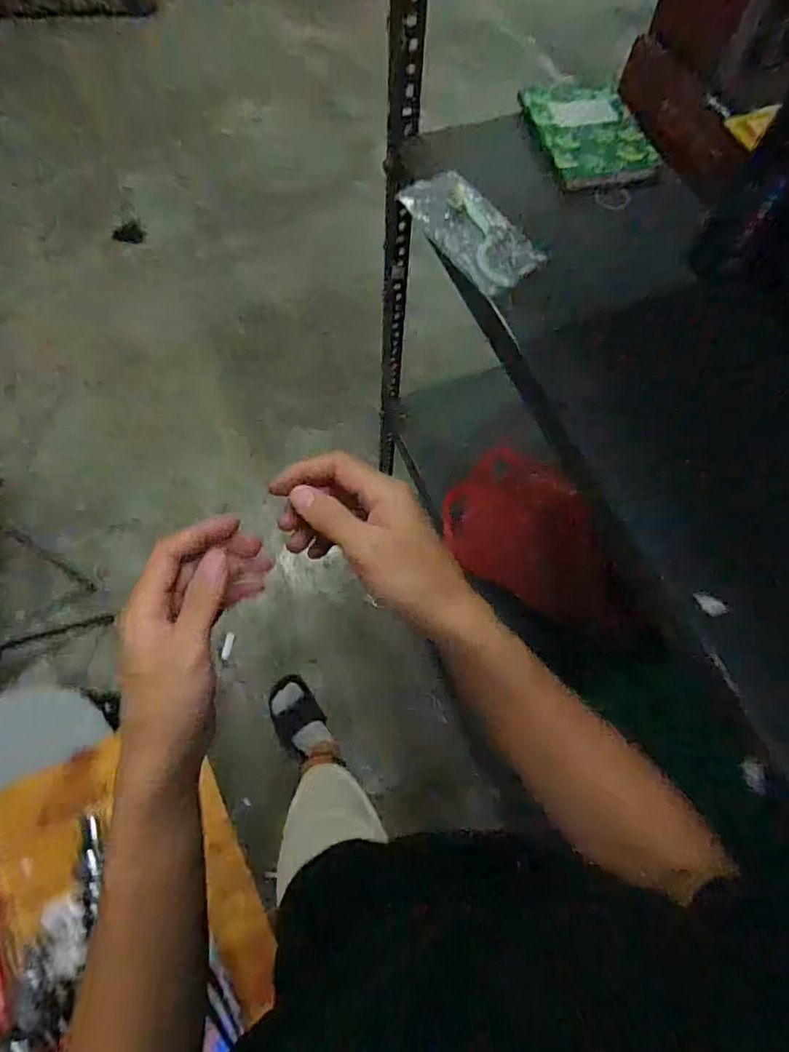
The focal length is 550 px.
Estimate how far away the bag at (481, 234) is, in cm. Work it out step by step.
Opposite edges: (417, 181), (521, 281)
Real size ≈ 13.7 cm
Size in the image = √((521 - 417)² + (281 - 181)²) = 144 px
Distance from the camera = focal length × real size / size in the image = 550 × 13.7 / 144 = 52.3 cm
